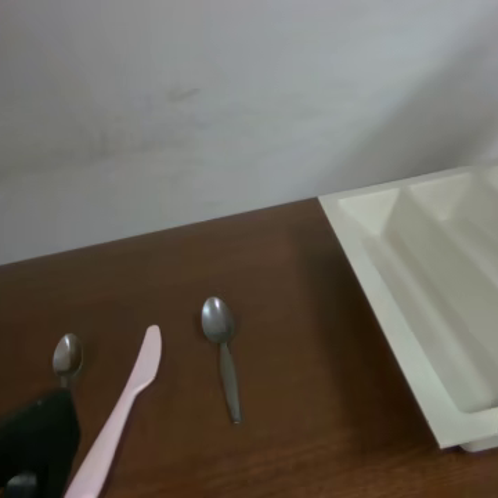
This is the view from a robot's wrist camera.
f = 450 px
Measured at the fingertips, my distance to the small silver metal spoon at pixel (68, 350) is 0.37 metres.
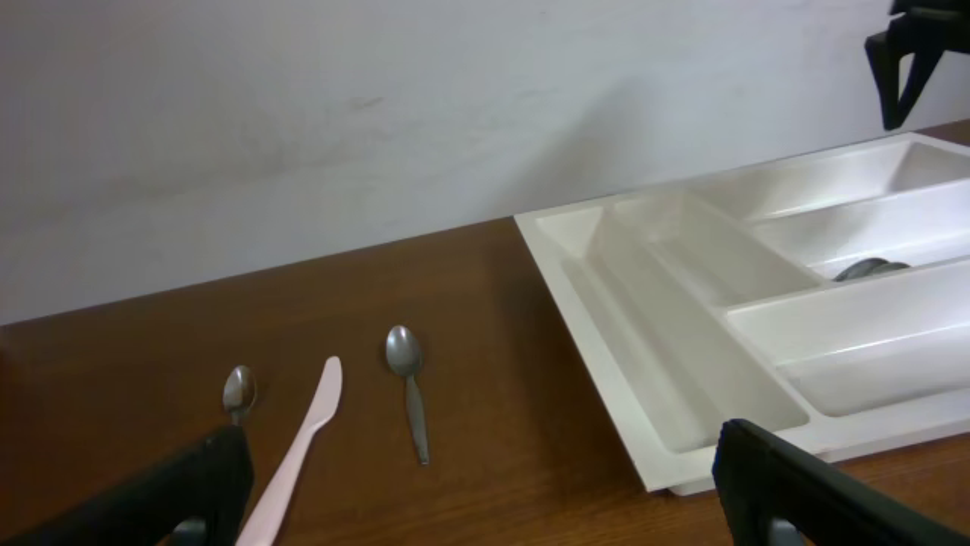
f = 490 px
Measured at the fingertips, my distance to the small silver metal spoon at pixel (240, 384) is 0.37 metres.
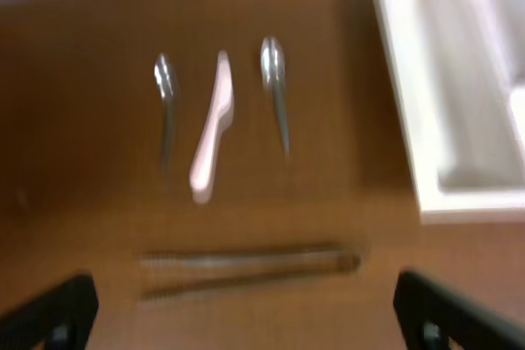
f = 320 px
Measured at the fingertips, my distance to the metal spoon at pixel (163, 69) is 0.41 metres.
